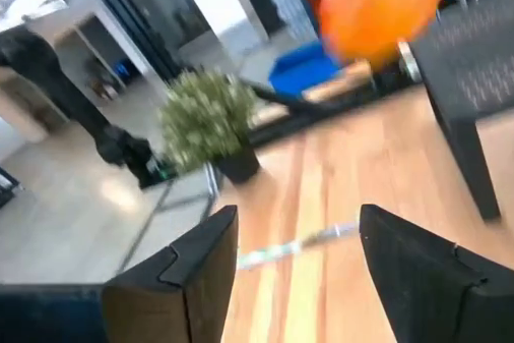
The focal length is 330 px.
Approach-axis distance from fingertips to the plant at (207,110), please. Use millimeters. 404 millimeters or so.
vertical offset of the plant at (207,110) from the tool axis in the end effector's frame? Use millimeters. Shift 49 millimeters down.
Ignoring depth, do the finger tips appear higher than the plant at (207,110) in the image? No.
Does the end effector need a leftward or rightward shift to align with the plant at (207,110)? It's left for the plant at (207,110).
